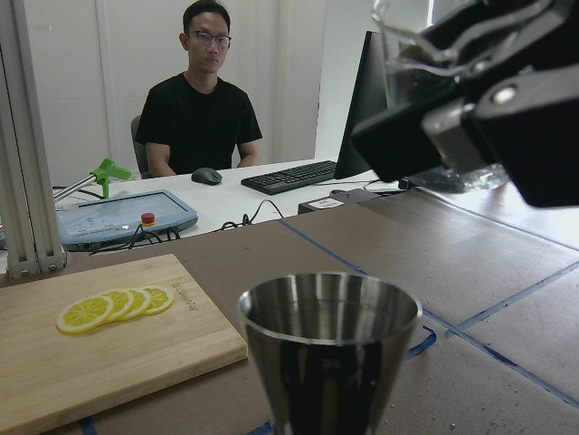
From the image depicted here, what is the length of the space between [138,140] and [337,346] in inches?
65.54

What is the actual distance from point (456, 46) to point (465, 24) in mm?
21

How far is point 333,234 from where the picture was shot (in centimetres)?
76.4

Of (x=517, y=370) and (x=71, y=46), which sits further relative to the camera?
(x=71, y=46)

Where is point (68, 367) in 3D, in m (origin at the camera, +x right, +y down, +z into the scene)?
(-0.208, 0.138, 0.393)

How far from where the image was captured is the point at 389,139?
0.12 m

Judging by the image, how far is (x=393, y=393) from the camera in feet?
1.34

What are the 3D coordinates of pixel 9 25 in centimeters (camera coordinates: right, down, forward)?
(-31.2, -21.5, 46.3)

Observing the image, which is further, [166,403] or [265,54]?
[265,54]

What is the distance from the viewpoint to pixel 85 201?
3.543 feet

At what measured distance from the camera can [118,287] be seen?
1.721 feet

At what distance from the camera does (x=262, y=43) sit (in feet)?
8.39

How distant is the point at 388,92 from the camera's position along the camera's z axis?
5.07 inches

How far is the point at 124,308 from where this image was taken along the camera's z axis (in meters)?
0.47

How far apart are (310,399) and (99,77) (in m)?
2.48

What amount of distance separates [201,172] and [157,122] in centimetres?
45.2

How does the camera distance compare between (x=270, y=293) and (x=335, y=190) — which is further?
(x=335, y=190)
